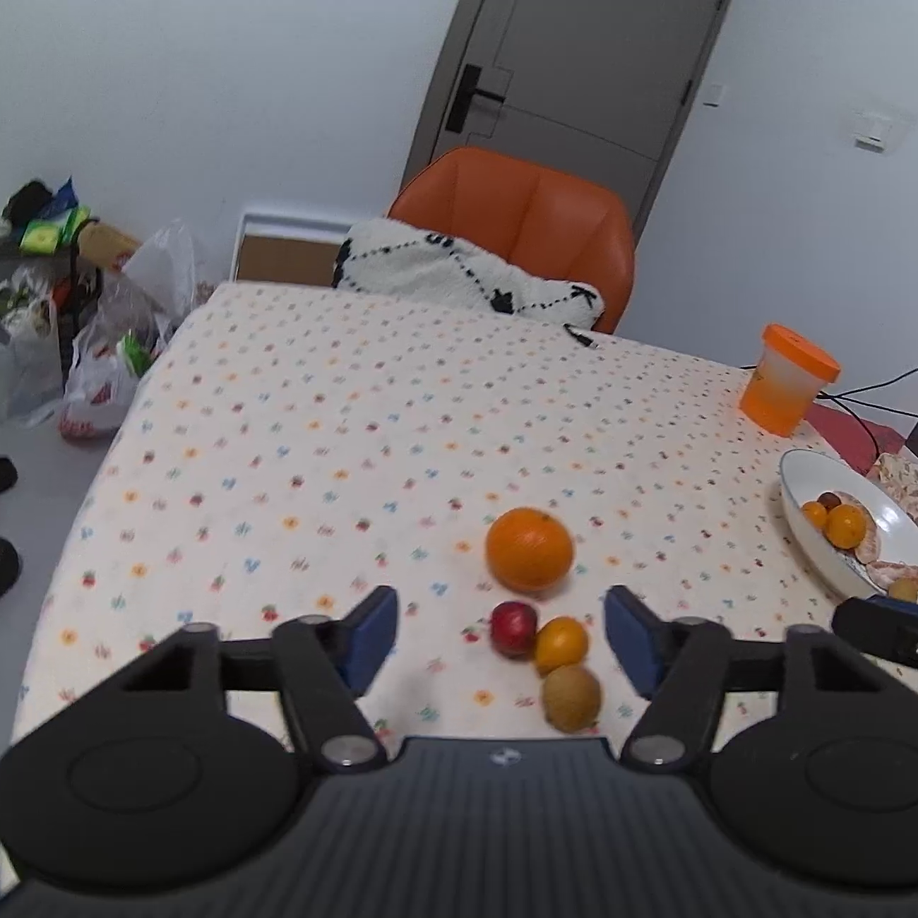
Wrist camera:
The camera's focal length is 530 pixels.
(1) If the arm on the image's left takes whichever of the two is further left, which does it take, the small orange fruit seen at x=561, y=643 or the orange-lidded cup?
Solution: The small orange fruit
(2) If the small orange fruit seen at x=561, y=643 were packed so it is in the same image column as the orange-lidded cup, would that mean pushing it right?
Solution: Yes
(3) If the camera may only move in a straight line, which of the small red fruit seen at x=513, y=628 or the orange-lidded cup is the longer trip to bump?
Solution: The orange-lidded cup
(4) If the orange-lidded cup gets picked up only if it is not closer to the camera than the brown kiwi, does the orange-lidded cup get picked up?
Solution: Yes
